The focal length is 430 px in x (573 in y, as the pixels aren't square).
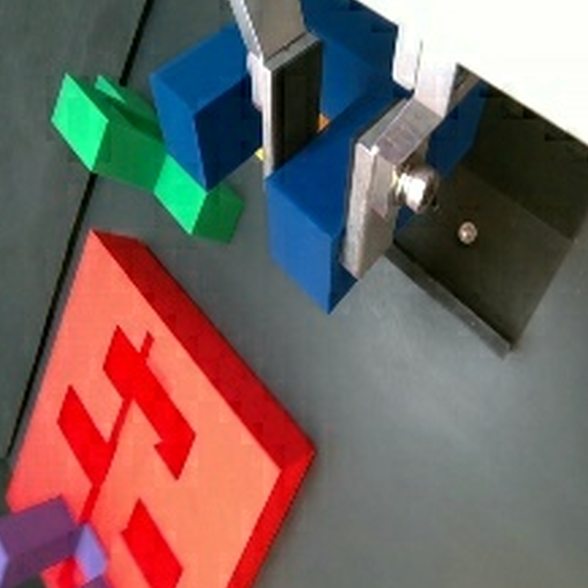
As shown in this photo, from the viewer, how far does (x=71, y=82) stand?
1.005 ft

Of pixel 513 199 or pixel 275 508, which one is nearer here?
pixel 513 199

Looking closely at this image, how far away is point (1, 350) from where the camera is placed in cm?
47.3

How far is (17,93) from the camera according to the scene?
40.5cm

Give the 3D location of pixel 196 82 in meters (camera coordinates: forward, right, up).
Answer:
(0.190, -0.044, 0.071)

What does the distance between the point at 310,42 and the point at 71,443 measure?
0.35 metres

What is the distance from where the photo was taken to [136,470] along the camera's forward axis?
34.1 centimetres

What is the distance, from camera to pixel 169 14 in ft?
1.31

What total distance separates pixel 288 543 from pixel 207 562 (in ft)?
0.21

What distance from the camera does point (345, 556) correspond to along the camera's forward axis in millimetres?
296

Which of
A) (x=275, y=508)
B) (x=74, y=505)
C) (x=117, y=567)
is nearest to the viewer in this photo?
(x=275, y=508)

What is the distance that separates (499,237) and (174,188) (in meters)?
0.23

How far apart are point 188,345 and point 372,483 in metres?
0.15

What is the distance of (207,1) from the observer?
376 mm

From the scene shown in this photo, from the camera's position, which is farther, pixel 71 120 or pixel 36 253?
pixel 36 253

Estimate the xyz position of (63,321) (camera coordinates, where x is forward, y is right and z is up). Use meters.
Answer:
(0.378, -0.205, -0.018)

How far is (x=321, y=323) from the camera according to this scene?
0.31m

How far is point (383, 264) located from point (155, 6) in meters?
0.30

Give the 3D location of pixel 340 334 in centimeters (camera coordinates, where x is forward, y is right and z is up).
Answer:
(30.4, 3.3, -2.2)

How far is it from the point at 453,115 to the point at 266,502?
7.87 inches

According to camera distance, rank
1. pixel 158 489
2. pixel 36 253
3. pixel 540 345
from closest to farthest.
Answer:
pixel 540 345 < pixel 158 489 < pixel 36 253

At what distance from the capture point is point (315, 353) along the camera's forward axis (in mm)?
313

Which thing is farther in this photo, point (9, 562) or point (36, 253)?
point (36, 253)
